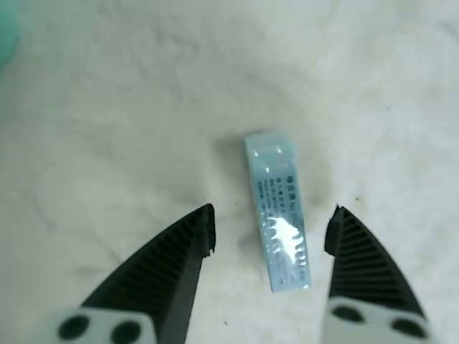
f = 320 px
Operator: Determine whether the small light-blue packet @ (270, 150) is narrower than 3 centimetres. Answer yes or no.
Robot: yes
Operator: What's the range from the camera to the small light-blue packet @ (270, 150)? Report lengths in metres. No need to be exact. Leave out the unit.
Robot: 0.11
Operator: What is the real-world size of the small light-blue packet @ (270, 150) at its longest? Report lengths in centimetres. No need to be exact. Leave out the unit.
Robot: 6
